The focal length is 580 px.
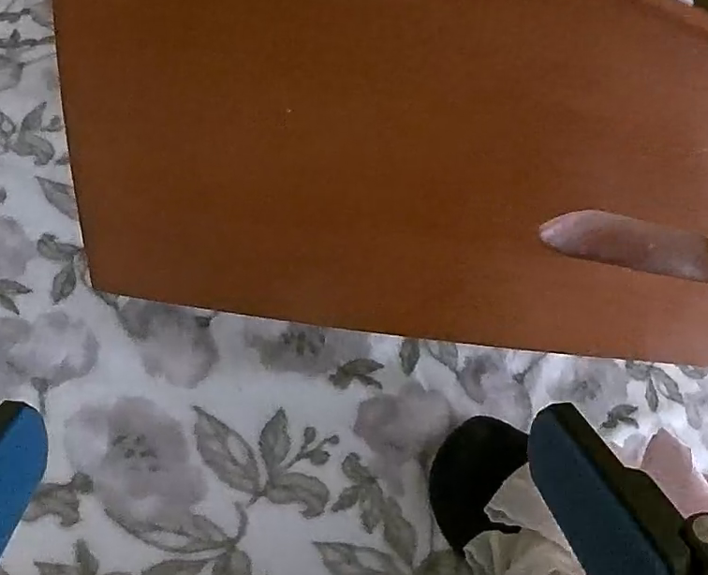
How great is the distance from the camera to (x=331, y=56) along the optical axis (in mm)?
116

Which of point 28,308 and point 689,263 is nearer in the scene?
point 689,263

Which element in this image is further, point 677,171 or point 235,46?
point 677,171

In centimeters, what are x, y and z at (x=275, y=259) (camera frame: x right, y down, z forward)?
(-2.4, -0.8, 17.6)

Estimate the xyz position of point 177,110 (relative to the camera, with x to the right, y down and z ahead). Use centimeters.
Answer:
(-4.1, -4.2, 12.6)

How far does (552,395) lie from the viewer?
37.2cm

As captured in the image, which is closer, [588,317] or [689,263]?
[689,263]

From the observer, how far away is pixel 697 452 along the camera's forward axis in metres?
0.379

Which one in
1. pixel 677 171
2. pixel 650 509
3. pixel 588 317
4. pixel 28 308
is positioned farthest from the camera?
pixel 28 308

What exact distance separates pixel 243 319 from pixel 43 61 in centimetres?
29.6

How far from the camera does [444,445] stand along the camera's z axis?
31.8cm

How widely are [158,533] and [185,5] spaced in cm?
25.0

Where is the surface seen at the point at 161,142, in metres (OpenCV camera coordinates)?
(-0.048, -0.036, 0.134)

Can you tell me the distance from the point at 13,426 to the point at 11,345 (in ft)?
0.776

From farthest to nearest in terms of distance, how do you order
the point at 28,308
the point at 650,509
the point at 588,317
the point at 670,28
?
the point at 28,308, the point at 588,317, the point at 670,28, the point at 650,509

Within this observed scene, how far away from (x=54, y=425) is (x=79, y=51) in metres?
0.229

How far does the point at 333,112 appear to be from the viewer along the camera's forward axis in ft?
0.423

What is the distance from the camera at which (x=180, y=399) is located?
30.2 cm

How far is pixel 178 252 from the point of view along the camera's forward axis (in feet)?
0.566

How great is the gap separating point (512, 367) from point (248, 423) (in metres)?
0.179

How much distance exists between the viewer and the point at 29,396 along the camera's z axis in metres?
0.274

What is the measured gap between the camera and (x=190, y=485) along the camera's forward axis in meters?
0.279

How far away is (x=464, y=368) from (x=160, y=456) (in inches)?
7.64
